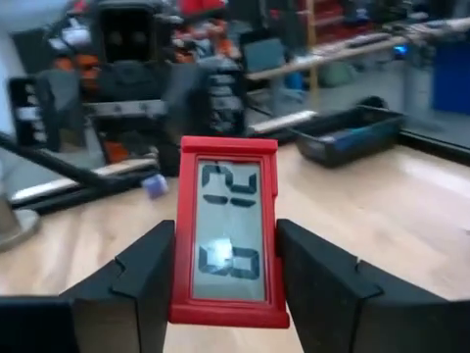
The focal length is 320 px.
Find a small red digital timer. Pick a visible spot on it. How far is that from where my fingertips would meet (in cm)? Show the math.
Where the fingertips would meet: pixel (223, 232), depth ≈ 10.9 cm
Small red digital timer: pixel (231, 230), depth ≈ 10.3 cm
Forward = object depth - fingertip depth = 10.3 - 10.9 = -0.6 cm
Right of the fingertips ≈ 0.2 cm
Down from the fingertips ≈ -0.1 cm
Total distance = √(forward² + right² + down²) = √((-0.6)² + 0.2² + (-0.1)²) = 0.6 cm
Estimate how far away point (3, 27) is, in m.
3.838
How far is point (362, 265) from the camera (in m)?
0.072
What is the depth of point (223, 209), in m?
0.105
